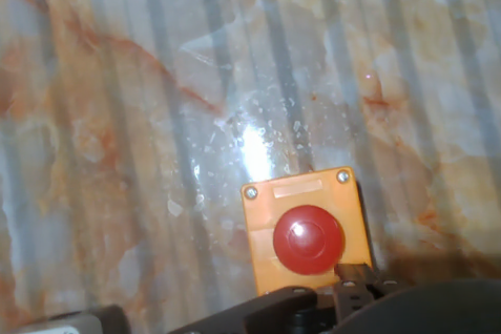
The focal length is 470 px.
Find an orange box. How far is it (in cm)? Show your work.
Location: (321, 235)
Edges: (249, 241), (363, 221)
Size in the image = sqrt((363 - 249)**2 + (241 - 221)**2) = 116 px
True size ~ 7.1 cm
Depth = focal length * true size / size in the image = 470 * 7.1 / 116 = 28.8 cm
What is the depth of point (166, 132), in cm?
37.0
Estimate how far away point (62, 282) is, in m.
0.37
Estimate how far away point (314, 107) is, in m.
0.36
